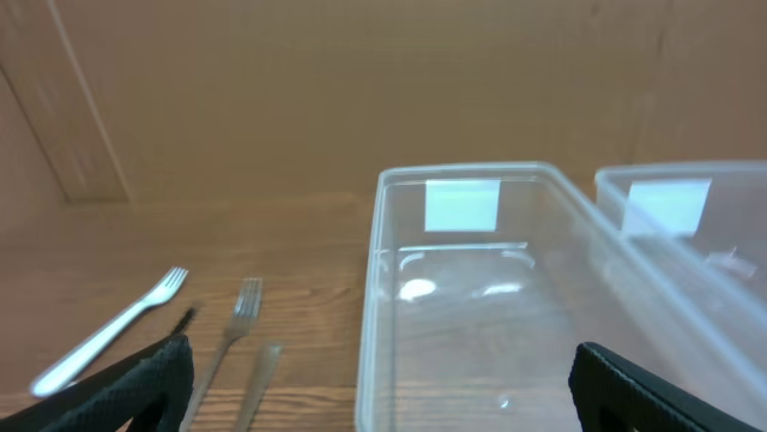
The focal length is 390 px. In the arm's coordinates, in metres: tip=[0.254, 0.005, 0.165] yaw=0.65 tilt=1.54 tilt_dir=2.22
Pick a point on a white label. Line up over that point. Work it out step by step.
White label: at (461, 204)
Spot straight below the gripper: below the picture
Offset right in the picture ≈ 0.082 m
Offset up in the picture ≈ 0.324 m
Picture right, in the arm's axes = (cos(yaw), sin(yaw)) = (cos(0.65), sin(0.65)) = (0.796, 0.605)
Picture up, in the arm's axes = (-sin(yaw), cos(yaw)) = (-0.605, 0.796)
Move = offset right × picture right + offset up × picture up = 0.082 × (0.796, 0.605) + 0.324 × (-0.605, 0.796) = (-0.131, 0.308) m
Goal = tip + move = (0.254, 0.005) + (-0.131, 0.308) = (0.123, 0.313) m
Length of the move = √((-0.131)² + 0.308²) = 0.335 m
Lined up before the move (within 0.02 m)? 0.335 ≥ 0.02, so no
